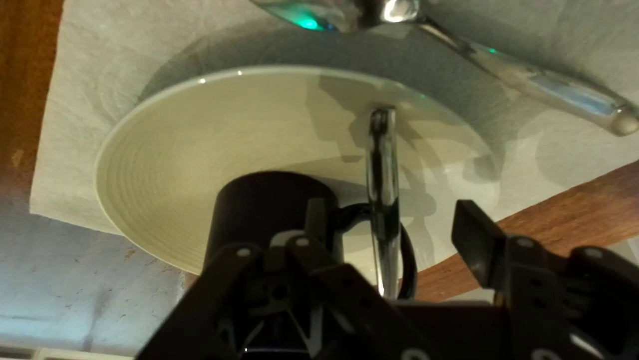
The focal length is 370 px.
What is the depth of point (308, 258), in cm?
11.3
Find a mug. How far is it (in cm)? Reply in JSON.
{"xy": [265, 215], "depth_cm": 19.6}
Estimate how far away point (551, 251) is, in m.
0.316
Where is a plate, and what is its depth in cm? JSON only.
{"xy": [155, 165], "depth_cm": 19.0}
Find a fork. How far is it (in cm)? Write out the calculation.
Pixel: (383, 184)
Endpoints: (368, 203), (399, 202)
Size in the image = sqrt((399 - 368)^2 + (203 - 202)^2) = 31 px
True size: about 1.4 cm
Depth = focal length * true size / size in the image = 370 * 1.4 / 31 = 16.7 cm
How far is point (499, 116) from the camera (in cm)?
18.5
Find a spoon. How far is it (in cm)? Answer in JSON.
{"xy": [491, 60], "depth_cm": 14.9}
